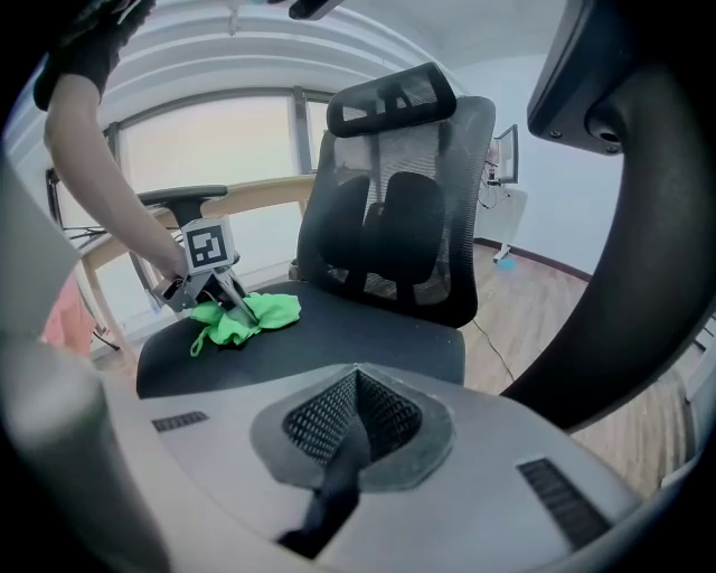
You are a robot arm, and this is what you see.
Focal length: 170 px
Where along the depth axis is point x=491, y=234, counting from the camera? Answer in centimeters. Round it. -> About 179 cm
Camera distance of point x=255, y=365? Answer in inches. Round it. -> About 8 in
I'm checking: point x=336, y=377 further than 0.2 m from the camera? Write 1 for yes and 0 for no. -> 0
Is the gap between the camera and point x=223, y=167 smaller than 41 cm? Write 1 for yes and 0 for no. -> 0
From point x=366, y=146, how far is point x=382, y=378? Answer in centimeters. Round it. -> About 49 cm
